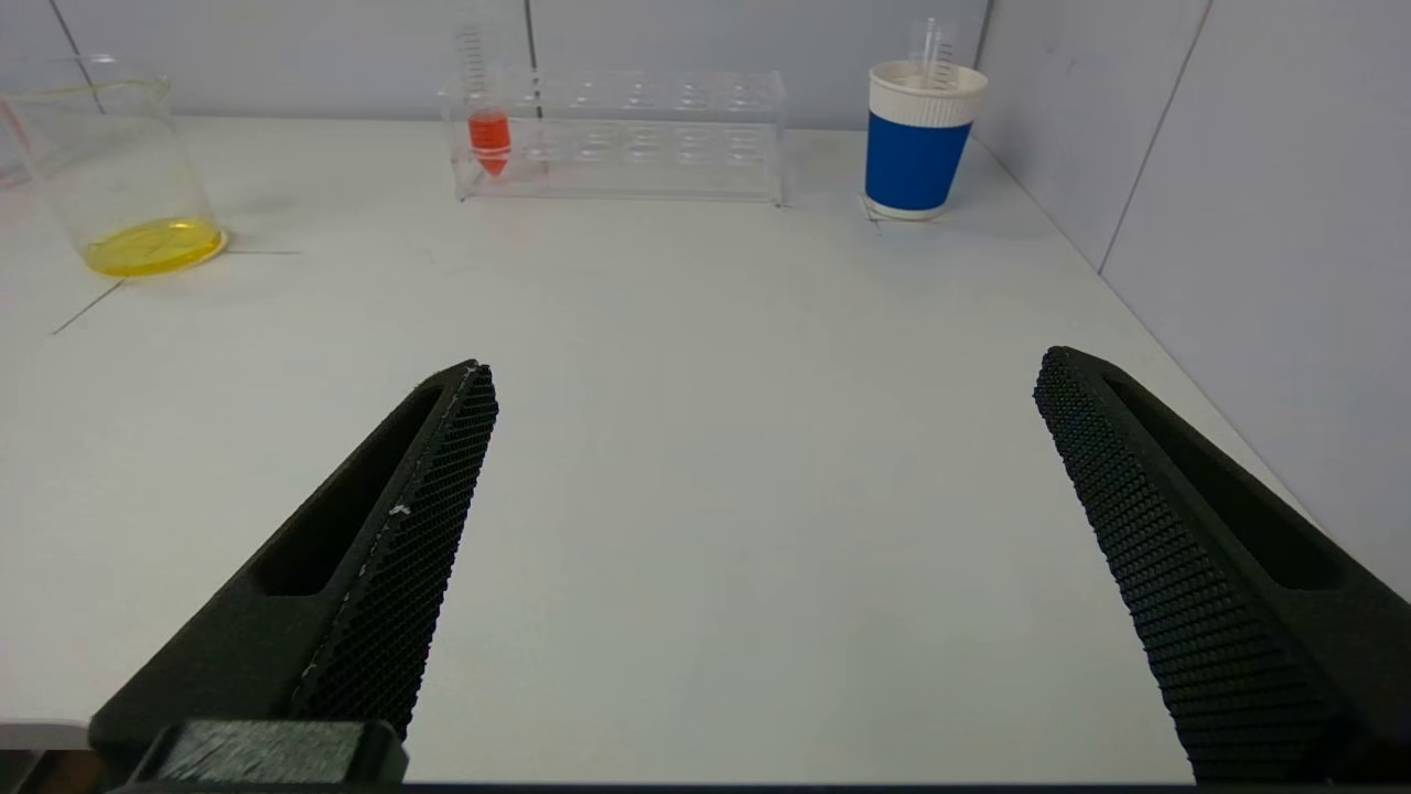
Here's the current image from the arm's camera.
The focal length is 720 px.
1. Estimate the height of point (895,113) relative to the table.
~7.5 cm.
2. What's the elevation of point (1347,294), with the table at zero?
~8.0 cm.
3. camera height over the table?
~21.5 cm.
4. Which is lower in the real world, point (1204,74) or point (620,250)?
Point (620,250).
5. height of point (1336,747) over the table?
~15.2 cm.
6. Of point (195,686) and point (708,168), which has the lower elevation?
Point (708,168).
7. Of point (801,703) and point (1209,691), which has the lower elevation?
Point (801,703).
